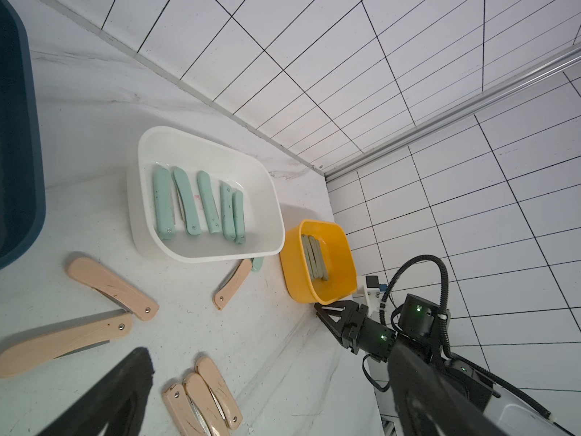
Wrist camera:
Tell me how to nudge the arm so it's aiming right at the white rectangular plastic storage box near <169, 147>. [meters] The move is 0.129 m to the left and 0.019 m up.
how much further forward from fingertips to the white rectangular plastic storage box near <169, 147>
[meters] Roughly 0.275 m ahead of the tips.
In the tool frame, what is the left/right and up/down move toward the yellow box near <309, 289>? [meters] Aligning the claw with the yellow box near <309, 289> in gripper coordinates takes 0.083 m to the right and 0.225 m down.
